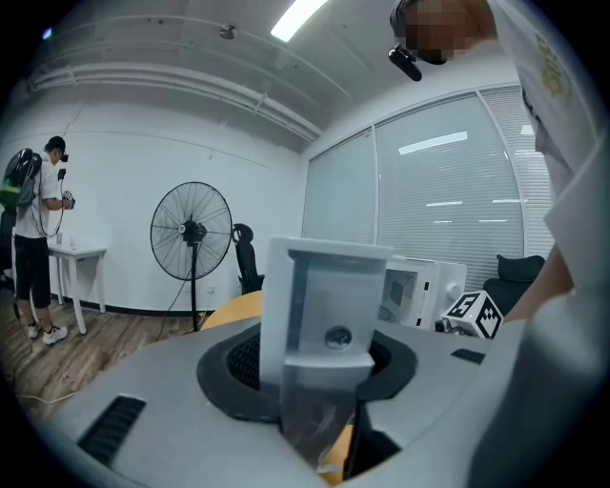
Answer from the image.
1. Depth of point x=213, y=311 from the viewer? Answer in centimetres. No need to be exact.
154 cm.
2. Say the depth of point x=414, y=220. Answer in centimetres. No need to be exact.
Point x=414, y=220 sits about 93 cm away.
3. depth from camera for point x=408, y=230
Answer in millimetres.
It's roughly 962 mm from the lens.
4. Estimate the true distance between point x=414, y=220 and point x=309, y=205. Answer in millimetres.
Somewhere around 1328 mm.
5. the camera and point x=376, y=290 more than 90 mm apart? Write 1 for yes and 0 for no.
0
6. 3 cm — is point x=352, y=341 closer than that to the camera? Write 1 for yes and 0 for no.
0
